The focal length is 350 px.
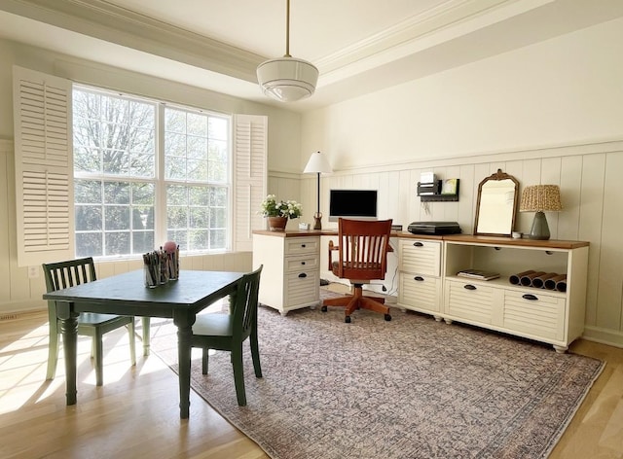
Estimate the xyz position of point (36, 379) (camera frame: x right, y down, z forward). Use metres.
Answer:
(-1.65, 0.90, 2.09)

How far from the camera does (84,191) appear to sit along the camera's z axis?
3666 mm

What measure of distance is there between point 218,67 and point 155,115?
960mm

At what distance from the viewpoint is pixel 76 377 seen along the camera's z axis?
2.01 meters

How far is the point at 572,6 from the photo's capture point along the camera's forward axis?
8.26ft

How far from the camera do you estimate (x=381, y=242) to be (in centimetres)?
324

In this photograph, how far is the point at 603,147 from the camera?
273 cm

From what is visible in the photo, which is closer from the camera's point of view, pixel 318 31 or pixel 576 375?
pixel 576 375

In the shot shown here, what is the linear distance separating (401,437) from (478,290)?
5.76ft

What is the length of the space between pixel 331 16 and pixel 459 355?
3.05 m

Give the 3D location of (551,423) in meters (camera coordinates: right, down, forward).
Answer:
(1.18, 0.95, 1.71)

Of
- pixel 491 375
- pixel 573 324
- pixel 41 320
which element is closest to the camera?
pixel 491 375

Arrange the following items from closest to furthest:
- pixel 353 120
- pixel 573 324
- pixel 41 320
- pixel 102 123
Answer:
pixel 573 324 < pixel 41 320 < pixel 102 123 < pixel 353 120

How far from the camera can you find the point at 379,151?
14.3ft

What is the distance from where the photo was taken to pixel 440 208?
3.79 meters

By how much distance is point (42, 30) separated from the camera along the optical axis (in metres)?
2.98

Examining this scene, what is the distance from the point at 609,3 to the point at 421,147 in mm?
1840

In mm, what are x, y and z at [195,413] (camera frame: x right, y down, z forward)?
(-586, 930, 1758)

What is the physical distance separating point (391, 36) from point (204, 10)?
1.77 metres

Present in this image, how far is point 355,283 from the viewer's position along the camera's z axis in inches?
135

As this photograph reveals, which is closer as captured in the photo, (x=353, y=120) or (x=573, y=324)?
(x=573, y=324)

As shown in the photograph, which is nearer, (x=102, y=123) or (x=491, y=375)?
(x=491, y=375)

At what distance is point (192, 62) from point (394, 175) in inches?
101
